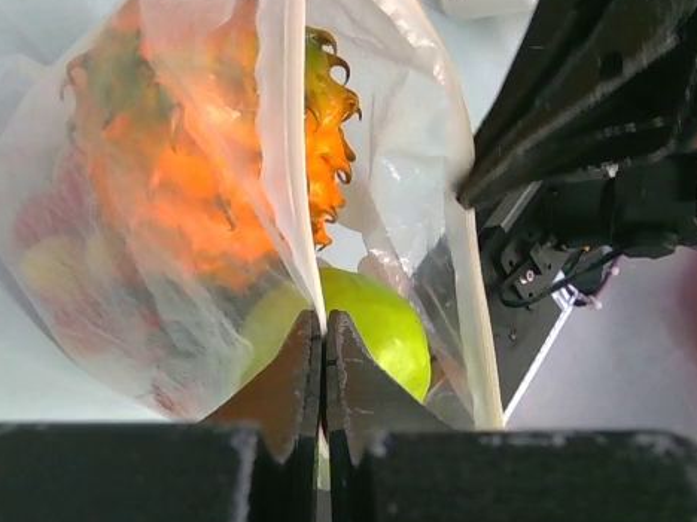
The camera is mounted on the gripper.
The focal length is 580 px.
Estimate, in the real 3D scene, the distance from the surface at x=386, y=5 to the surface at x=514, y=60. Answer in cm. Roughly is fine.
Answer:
6 cm
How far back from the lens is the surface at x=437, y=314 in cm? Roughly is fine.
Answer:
25 cm
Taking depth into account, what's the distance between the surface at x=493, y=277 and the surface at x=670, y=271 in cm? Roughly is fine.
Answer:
33 cm
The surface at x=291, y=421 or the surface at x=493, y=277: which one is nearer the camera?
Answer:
The surface at x=291, y=421
